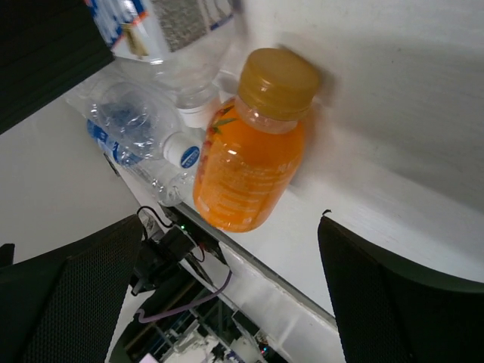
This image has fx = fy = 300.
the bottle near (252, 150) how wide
5.7 centimetres
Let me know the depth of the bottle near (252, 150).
16.3 centimetres
